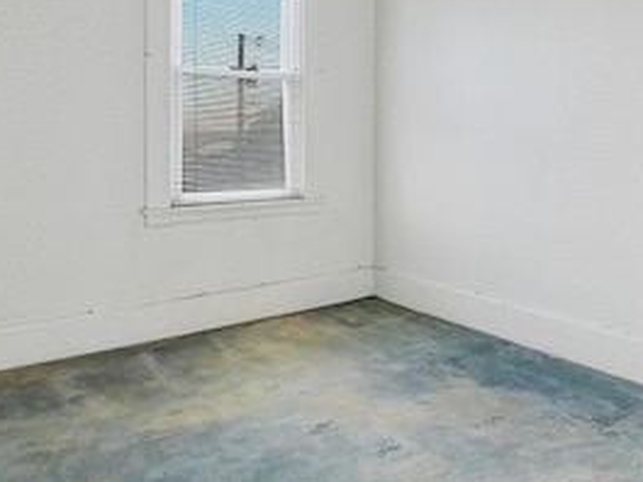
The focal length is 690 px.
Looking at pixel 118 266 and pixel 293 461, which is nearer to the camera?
pixel 293 461

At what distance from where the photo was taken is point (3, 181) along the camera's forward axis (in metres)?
3.81

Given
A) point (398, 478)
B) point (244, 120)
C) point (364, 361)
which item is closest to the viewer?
point (398, 478)

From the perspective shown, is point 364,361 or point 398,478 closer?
point 398,478

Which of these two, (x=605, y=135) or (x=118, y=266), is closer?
(x=605, y=135)

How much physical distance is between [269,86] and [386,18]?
0.95 m

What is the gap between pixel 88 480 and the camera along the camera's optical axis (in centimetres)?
273

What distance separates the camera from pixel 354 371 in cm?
366

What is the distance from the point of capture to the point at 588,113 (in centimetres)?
336

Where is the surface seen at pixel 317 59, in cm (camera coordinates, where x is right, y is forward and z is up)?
(-2, 463, 124)

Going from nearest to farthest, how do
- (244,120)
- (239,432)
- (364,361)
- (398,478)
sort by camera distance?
1. (398,478)
2. (239,432)
3. (364,361)
4. (244,120)

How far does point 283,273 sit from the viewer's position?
15.5ft

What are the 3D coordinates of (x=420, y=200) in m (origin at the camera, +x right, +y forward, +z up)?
(0.67, 4.60, 0.28)

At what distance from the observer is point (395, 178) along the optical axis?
15.7 feet

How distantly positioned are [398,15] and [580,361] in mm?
2537

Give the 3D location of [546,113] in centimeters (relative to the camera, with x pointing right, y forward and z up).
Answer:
(123, 360, 70)

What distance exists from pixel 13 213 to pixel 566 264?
2865 millimetres

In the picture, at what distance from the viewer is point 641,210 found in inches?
124

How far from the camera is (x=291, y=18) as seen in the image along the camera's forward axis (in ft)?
14.9

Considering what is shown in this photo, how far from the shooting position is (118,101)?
4.02m

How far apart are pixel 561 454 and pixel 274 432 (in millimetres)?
1145

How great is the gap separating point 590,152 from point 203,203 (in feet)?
7.58

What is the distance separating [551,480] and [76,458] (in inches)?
68.5
